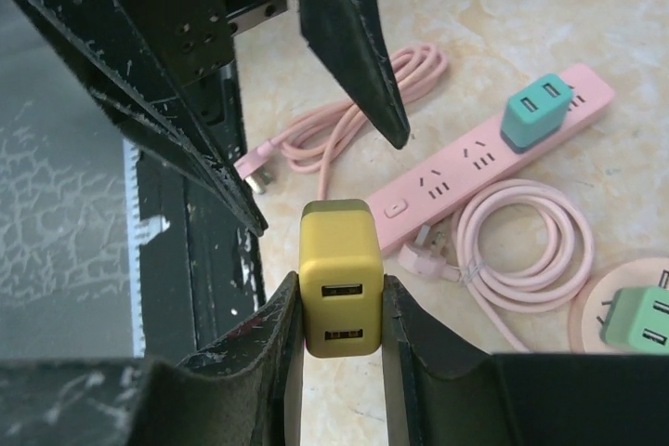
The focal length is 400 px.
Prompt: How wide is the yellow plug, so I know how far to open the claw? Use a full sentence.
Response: Side to side, the width of the yellow plug is about 1.0 inches.

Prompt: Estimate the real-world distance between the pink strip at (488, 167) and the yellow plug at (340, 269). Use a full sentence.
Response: Measured in 3D, the distance from the pink strip to the yellow plug is 9.0 inches.

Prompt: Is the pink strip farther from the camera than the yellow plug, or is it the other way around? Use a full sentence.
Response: Between the pink strip and the yellow plug, the greater distance from the camera belongs to the pink strip.

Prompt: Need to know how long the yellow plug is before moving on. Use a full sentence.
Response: A ruler laid along the yellow plug would read about 2.2 inches.

